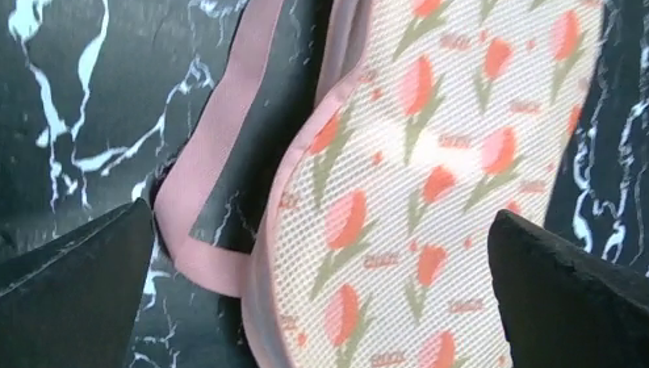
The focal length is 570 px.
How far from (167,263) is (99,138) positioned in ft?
0.185

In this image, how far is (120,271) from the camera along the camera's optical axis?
0.128 m

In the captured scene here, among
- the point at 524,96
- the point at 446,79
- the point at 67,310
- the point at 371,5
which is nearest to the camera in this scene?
the point at 67,310

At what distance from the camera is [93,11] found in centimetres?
18.4

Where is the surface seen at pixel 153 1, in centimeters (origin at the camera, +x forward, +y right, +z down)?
(19.3, -5.9, -6.3)

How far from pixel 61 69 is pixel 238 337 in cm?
13.2

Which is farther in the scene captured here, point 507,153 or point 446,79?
point 507,153

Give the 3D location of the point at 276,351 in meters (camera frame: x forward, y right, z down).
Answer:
(0.215, -0.018, 0.062)

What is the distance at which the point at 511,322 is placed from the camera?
131 millimetres

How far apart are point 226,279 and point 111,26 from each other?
101 mm

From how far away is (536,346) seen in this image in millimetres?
116

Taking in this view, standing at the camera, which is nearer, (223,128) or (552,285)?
(552,285)

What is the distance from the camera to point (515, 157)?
0.870ft

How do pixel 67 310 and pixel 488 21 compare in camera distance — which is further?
pixel 488 21

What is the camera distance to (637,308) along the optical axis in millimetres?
82

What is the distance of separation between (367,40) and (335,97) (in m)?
0.023

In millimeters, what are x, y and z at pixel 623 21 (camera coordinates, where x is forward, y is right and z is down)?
(333, 180, -98)

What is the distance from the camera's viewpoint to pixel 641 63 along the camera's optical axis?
1.162 feet

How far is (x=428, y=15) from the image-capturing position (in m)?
0.214

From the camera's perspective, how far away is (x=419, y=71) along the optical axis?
0.725ft

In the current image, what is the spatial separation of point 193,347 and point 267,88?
11.1 cm

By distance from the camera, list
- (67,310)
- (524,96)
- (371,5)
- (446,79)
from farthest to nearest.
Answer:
(524,96) > (446,79) > (371,5) > (67,310)

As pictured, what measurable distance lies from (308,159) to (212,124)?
0.040 m
